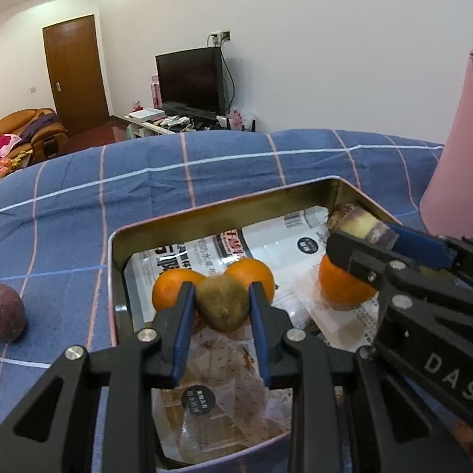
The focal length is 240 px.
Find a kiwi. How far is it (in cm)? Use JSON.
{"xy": [222, 301], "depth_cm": 10.1}
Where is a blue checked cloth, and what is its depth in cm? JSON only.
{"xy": [39, 227], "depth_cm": 21.0}
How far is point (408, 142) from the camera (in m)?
0.255
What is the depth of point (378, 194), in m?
0.235
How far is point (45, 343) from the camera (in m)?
0.133
